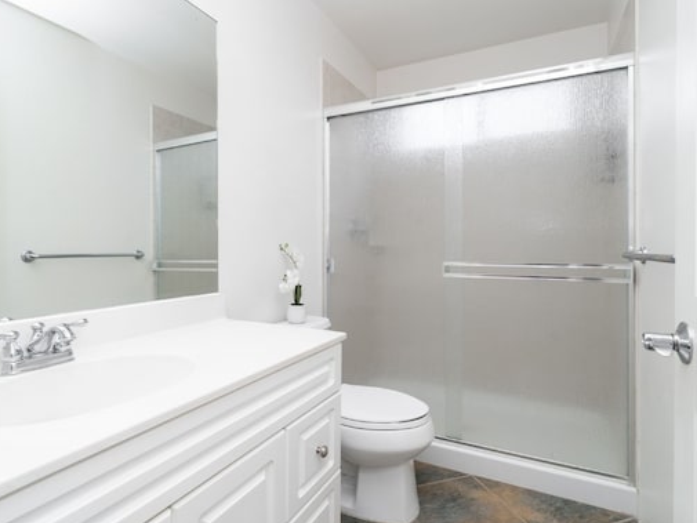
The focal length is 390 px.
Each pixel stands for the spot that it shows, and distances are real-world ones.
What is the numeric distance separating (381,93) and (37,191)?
2.57 metres

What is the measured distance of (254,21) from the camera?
66.9 inches

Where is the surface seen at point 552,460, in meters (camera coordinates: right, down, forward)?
(0.93, 0.91, 1.81)

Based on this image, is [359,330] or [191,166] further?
[359,330]

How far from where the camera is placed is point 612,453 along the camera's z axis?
1.70m

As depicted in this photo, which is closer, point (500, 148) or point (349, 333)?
point (500, 148)

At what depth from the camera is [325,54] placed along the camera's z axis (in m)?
2.27

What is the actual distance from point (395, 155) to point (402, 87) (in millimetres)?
1143

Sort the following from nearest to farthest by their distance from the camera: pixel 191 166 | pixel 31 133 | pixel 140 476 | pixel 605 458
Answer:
1. pixel 140 476
2. pixel 31 133
3. pixel 191 166
4. pixel 605 458

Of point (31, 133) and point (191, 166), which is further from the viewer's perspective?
point (191, 166)

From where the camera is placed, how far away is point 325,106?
2.27m

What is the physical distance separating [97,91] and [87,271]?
53 centimetres

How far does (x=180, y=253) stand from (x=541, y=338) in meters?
1.62

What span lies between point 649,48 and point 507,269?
0.99 m

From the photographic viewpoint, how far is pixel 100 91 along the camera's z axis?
113 centimetres

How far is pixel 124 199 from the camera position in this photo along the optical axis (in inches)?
47.7

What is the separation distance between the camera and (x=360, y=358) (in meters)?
2.26

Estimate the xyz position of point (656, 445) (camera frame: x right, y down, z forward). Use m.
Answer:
(1.03, 0.61, 1.33)

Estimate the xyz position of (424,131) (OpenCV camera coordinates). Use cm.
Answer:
(40, -69, 204)

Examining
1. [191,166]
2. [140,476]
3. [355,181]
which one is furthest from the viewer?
[355,181]

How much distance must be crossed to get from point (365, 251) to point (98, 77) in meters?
1.47

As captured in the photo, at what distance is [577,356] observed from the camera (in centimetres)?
176

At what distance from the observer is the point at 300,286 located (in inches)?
74.3
